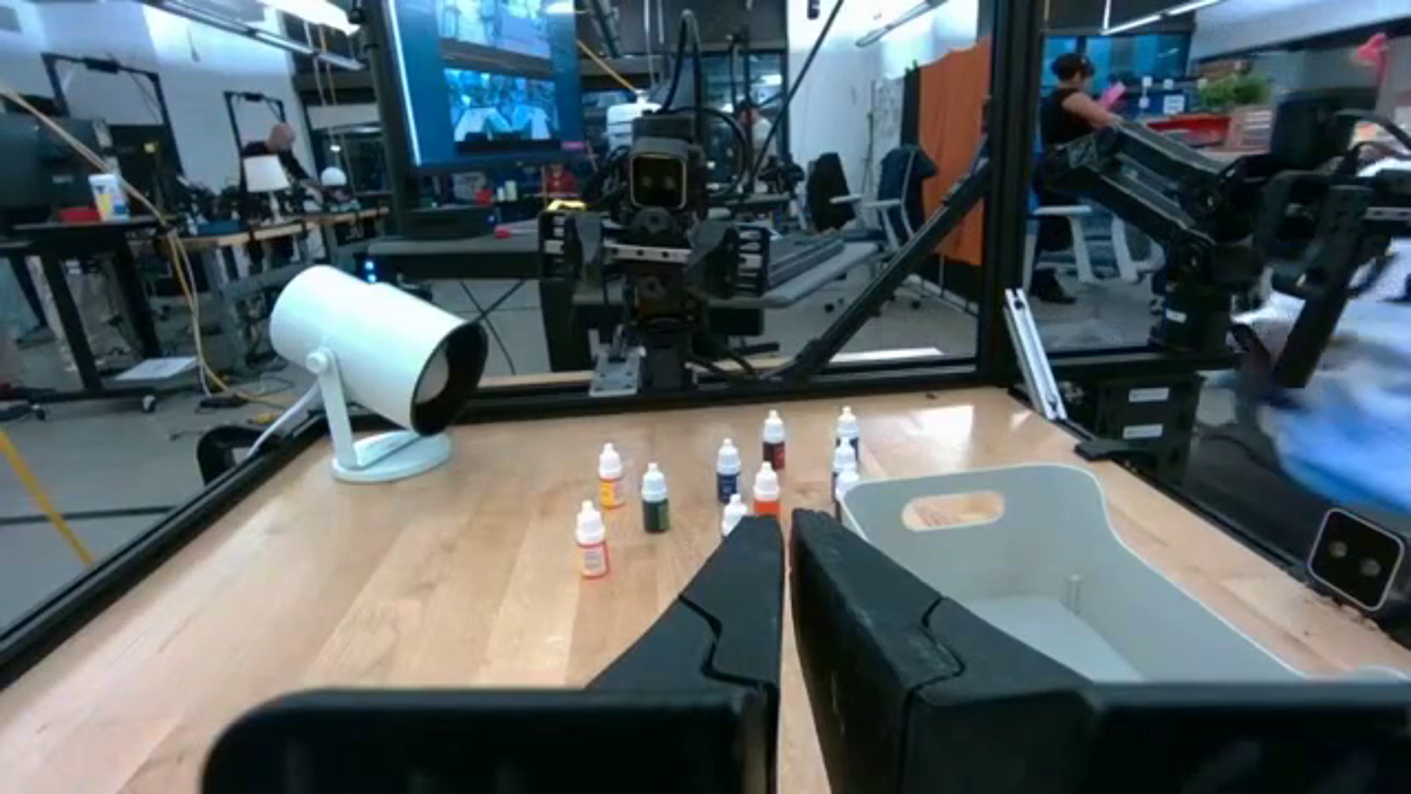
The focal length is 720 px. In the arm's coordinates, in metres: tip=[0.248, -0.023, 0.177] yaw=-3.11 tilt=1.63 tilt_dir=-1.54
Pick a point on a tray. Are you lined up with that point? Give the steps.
Tray: pixel (1037, 550)
Spot straight below the gripper: below the image
Gap right in the image ≈ 0.162 m
Gap up in the image ≈ 0.257 m
Image right, in the arm's axes = (cos(yaw), sin(yaw)) = (cos(-3.11), sin(-3.11)) = (-1.000, -0.032)
Image up, in the arm's axes = (-sin(yaw), cos(yaw)) = (0.032, -1.000)
Move = gap right × image right + gap up × image up = 0.162 × (-1.000, -0.032) + 0.257 × (0.032, -1.000) = (-0.154, -0.262) m
New position = tip + move = (0.248, -0.023) + (-0.154, -0.262) = (0.094, -0.285) m
Distance to move = √((-0.154)² + (-0.262)²) = 0.304 m
Lined up (within 0.02 m)? 0.304 ≥ 0.02, so no
